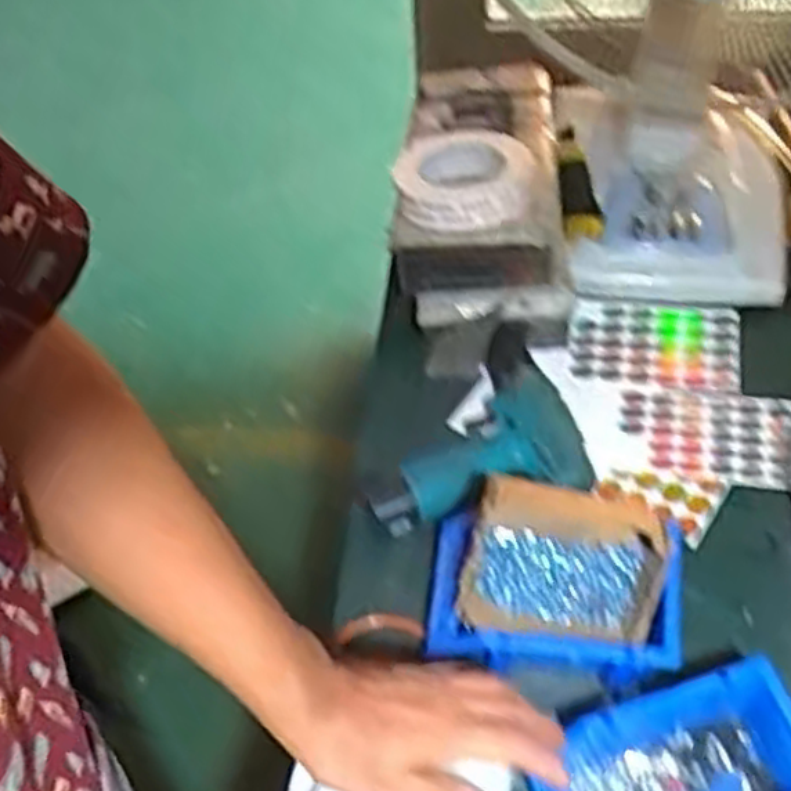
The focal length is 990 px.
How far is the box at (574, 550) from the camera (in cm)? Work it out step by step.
Opposite edges: (467, 547), (665, 582)
Physical size ≈ 14.5 cm
Size in pixels = √((665 − 467)² + (582 − 547)²) = 201 px
Depth = focal length × physical size ÷ size in pixels = 990 × 14.5 ÷ 201 = 71.4 cm
